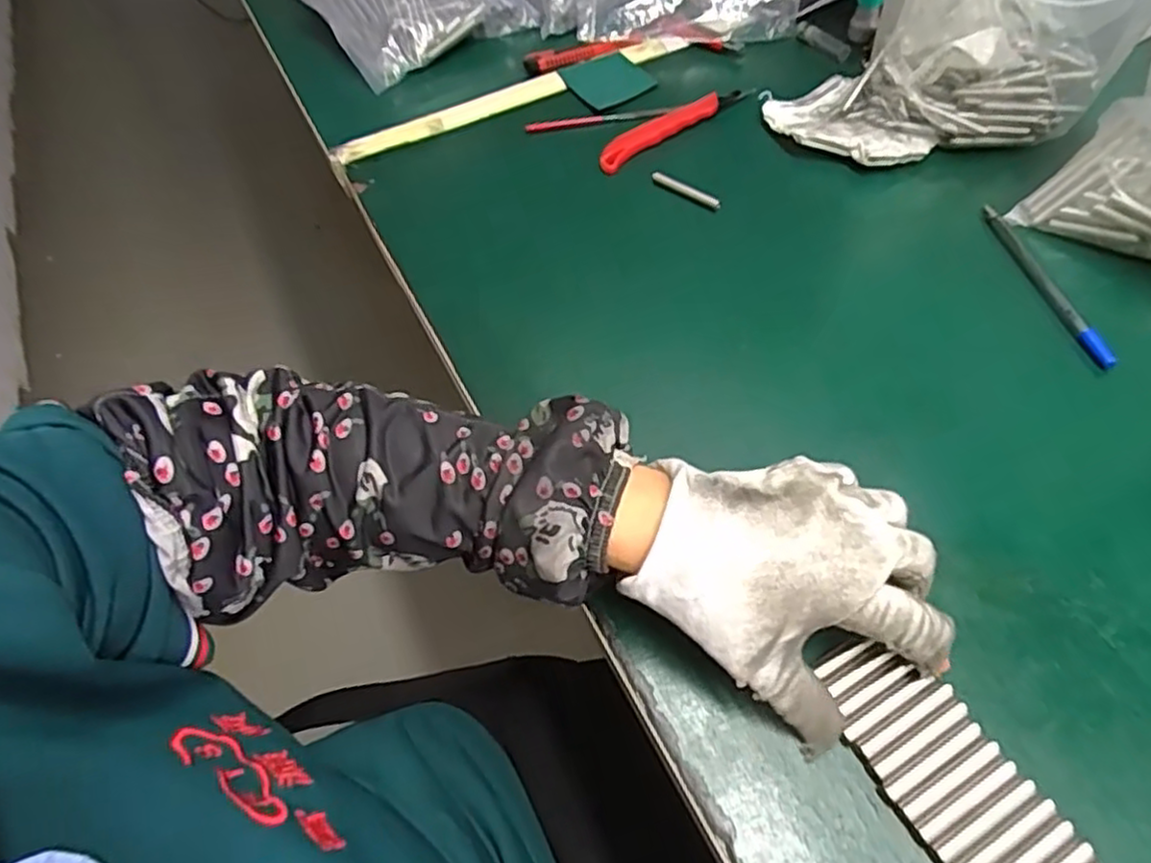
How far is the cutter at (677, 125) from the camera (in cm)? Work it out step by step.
Edge pixels: (601, 170), (738, 91)
Real size across the line of sight ≈ 12.7 cm
Apparent size = √((738 − 601)² + (170 − 91)²) = 158 px
Focal length ≈ 700 px
Distance = focal length × real size ÷ apparent size = 700 × 12.7 ÷ 158 = 56.3 cm
